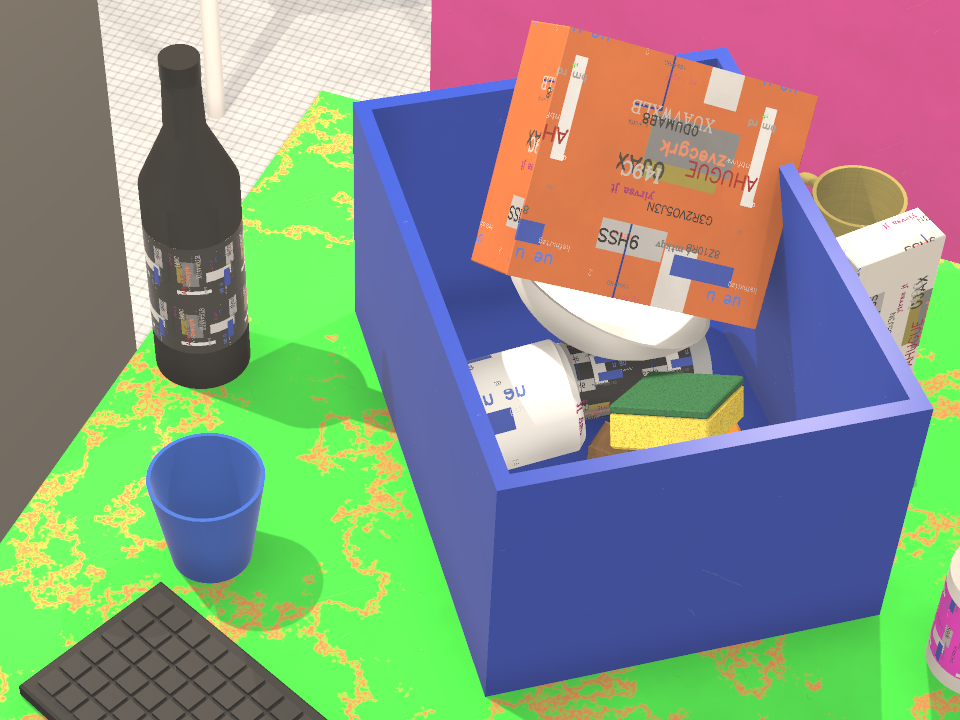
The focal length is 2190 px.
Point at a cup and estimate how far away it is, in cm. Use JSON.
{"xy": [204, 492], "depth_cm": 162.4}
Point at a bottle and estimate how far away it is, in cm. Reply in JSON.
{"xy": [193, 237], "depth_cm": 162.6}
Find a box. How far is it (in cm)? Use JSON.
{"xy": [641, 176], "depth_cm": 157.0}
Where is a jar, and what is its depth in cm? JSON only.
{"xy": [531, 402], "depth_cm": 158.9}
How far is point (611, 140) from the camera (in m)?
1.55
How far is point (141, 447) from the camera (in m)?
1.70
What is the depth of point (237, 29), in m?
3.55
